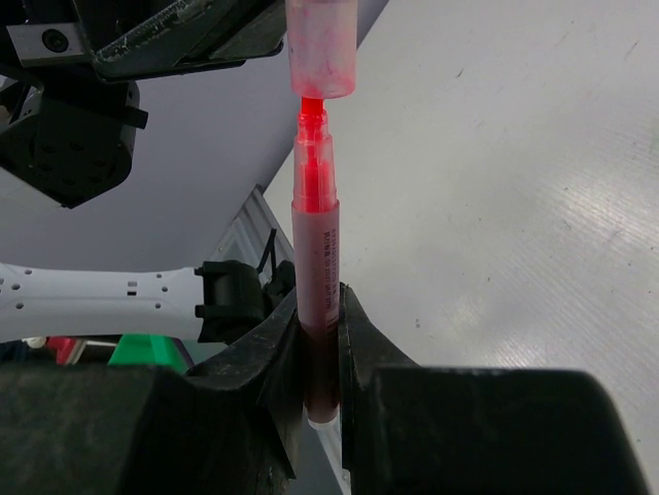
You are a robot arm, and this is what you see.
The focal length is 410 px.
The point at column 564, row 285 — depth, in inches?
12.5
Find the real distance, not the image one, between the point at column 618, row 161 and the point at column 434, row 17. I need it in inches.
12.5
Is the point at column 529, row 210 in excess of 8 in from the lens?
Yes.
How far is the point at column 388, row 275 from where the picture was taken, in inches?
17.7
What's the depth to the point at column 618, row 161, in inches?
12.3
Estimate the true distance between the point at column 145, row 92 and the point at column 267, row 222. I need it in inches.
10.0
